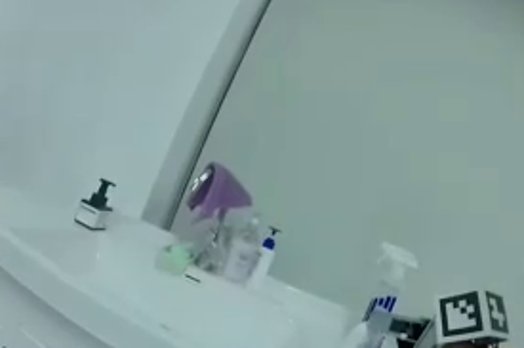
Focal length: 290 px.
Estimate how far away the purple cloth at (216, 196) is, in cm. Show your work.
Physical size ~ 13.9 cm
Edges: (195, 218), (236, 177)
Apparent size = sqrt((236 - 195)**2 + (218 - 177)**2) = 58 px
Distance = focal length * physical size / apparent size = 290 * 13.9 / 58 = 69.5 cm
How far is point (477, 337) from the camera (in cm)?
27.0
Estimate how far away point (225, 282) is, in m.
0.717
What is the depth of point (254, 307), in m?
0.675
